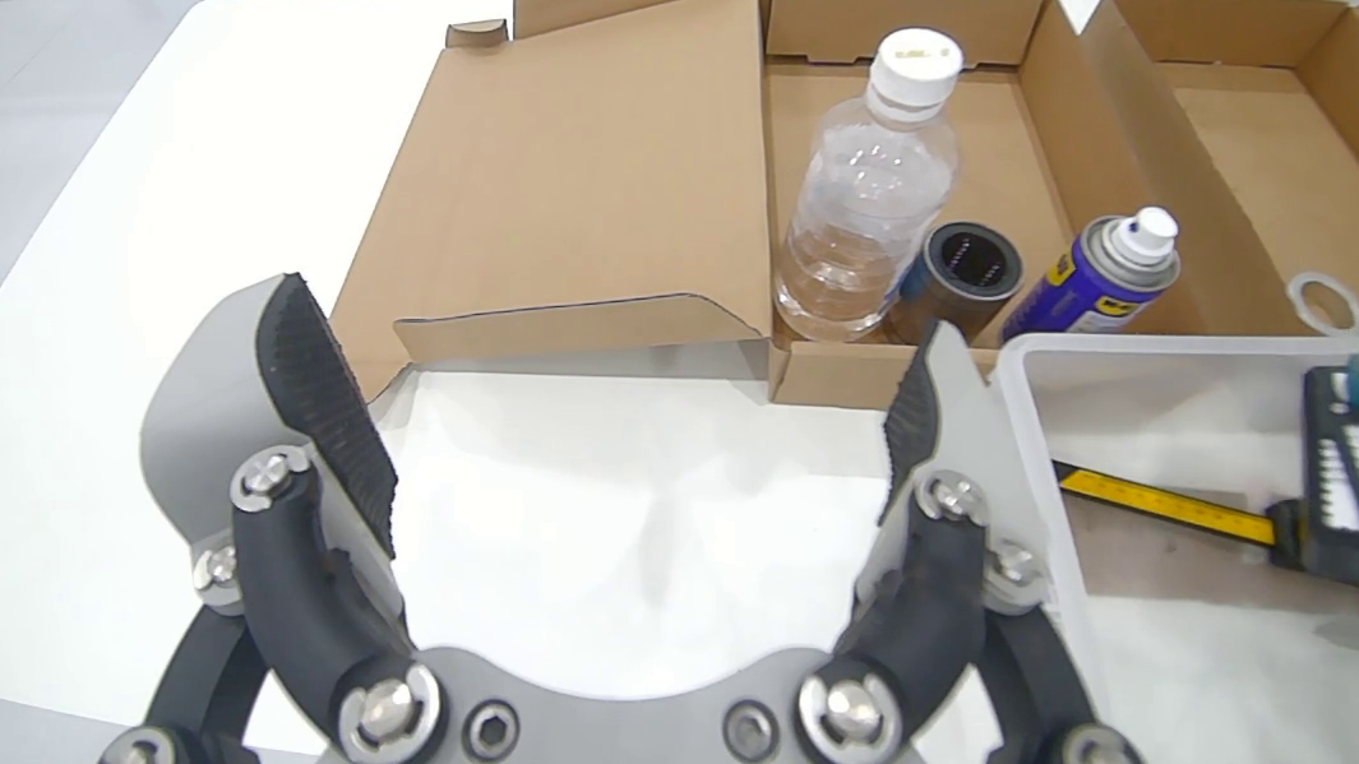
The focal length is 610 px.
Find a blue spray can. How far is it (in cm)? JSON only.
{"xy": [1099, 273], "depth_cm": 27.8}
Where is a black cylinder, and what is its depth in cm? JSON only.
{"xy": [969, 265], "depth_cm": 32.3}
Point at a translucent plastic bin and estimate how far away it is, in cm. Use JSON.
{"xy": [1035, 439], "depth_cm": 23.5}
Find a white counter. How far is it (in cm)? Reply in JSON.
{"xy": [60, 338], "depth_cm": 39.3}
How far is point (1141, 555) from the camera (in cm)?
29.3
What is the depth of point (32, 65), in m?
1.935
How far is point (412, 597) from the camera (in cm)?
30.2
